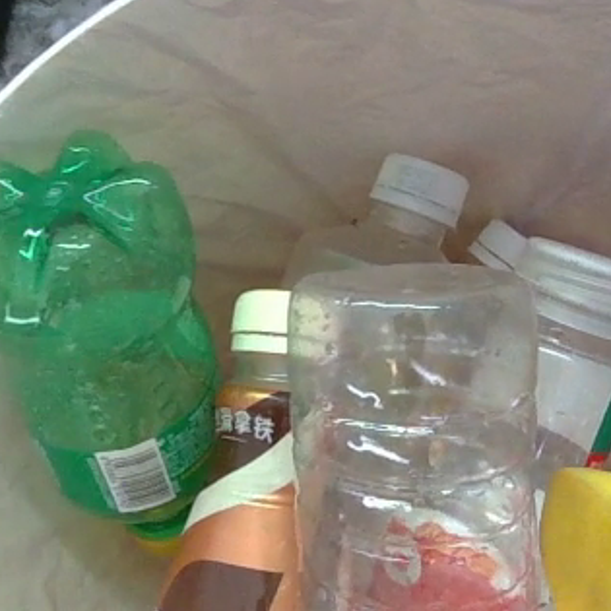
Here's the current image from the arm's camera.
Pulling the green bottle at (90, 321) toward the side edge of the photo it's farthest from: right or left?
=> Right
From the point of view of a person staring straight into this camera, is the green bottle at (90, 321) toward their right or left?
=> Right
